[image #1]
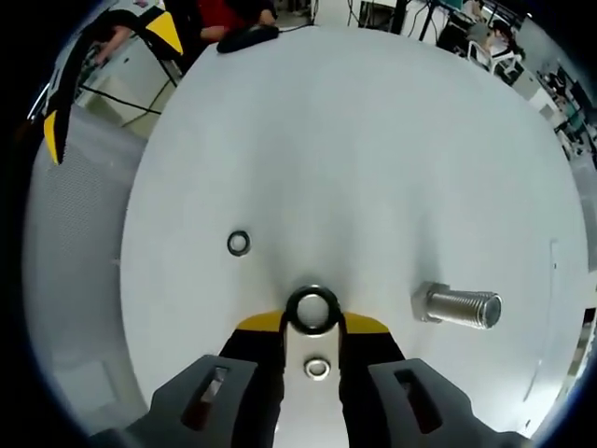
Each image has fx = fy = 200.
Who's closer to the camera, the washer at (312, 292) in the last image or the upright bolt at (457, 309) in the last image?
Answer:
the upright bolt
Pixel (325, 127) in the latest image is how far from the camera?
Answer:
about 15.7 centimetres
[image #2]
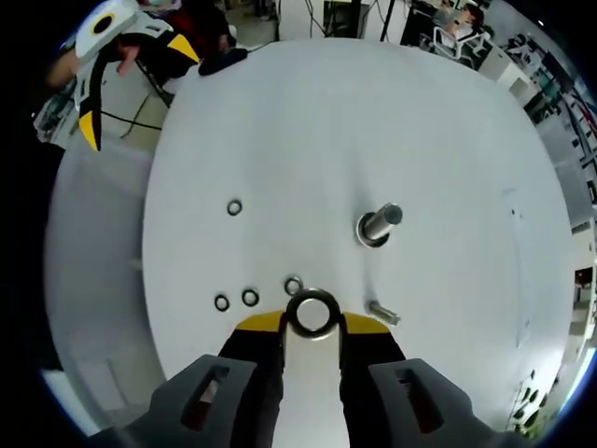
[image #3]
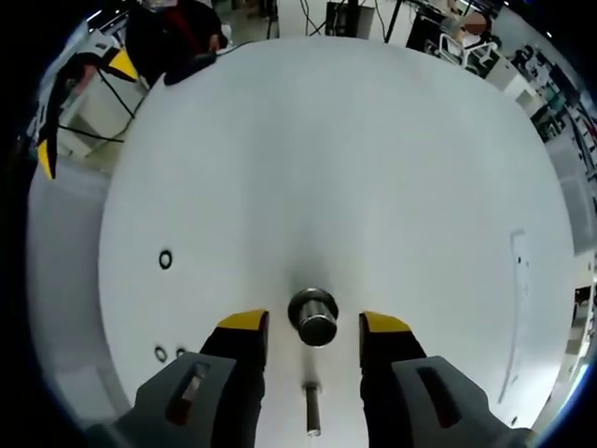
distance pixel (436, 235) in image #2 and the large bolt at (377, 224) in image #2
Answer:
about 10.5 centimetres
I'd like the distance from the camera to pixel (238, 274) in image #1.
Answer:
about 13.2 centimetres
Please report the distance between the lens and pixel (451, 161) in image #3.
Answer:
about 17.9 centimetres
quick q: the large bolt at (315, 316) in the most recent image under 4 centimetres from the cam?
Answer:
no
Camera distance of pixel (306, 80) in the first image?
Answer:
about 17.6 centimetres
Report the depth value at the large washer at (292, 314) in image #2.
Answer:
about 12.3 centimetres
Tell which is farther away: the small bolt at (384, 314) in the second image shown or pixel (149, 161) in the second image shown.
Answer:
pixel (149, 161) in the second image shown
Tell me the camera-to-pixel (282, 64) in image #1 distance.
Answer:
about 18.8 centimetres
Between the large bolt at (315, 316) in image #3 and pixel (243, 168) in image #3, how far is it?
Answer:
about 14.9 centimetres
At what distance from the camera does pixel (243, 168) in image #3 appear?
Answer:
about 17.7 centimetres
